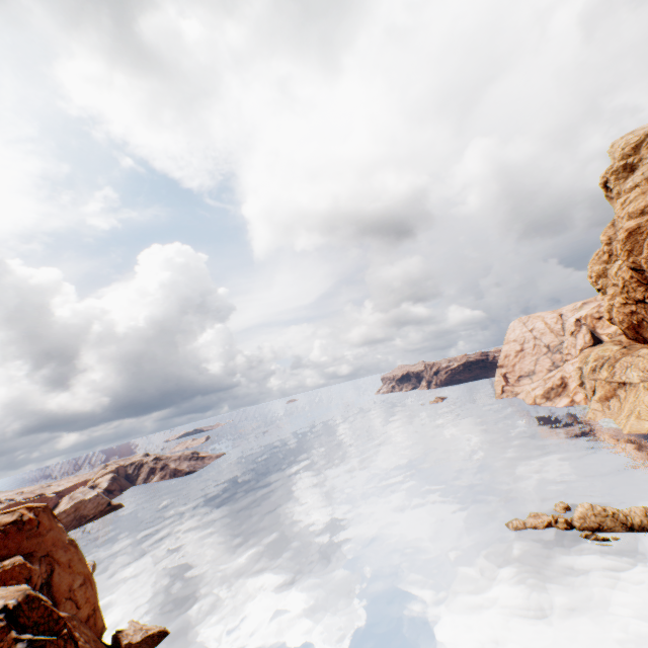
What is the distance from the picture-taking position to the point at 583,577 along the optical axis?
33.1m

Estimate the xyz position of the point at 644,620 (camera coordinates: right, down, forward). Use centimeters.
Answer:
(2701, 2497, 2731)

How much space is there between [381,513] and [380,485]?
41.8 ft

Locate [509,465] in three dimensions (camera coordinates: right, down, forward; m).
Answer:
(36.40, 27.67, 63.47)

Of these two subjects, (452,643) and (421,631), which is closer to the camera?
(452,643)

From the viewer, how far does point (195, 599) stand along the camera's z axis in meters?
46.2

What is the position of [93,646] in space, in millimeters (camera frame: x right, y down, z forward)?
(-24972, 34960, 35125)

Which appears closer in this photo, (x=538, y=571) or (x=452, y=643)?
(x=452, y=643)

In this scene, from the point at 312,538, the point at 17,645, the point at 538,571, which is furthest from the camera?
the point at 312,538

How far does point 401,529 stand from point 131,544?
62.6 metres

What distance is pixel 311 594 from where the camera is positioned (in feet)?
135

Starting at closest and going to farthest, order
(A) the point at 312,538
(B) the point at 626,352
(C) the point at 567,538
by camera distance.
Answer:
(C) the point at 567,538, (A) the point at 312,538, (B) the point at 626,352

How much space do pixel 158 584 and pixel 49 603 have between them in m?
30.9

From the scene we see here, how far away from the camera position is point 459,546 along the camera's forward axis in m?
43.1

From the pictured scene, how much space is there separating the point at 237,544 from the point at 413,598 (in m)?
36.6

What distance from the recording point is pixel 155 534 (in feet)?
248

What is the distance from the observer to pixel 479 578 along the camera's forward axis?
36.5 m

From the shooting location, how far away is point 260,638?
36.1 m

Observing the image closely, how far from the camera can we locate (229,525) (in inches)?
2724

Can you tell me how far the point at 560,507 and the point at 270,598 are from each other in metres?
41.2

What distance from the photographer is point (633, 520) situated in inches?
1490

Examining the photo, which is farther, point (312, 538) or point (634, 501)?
point (312, 538)

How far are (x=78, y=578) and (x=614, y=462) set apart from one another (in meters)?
82.7
